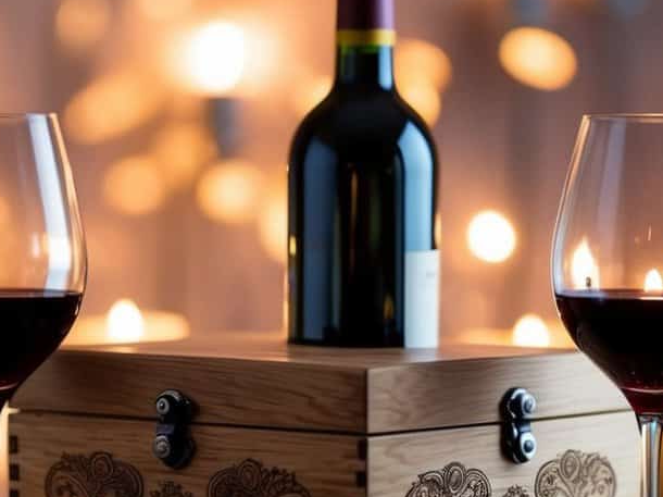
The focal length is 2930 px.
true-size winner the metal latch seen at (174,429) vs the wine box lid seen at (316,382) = the wine box lid
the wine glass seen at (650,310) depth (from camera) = 127 centimeters
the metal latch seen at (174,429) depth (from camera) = 131 centimeters
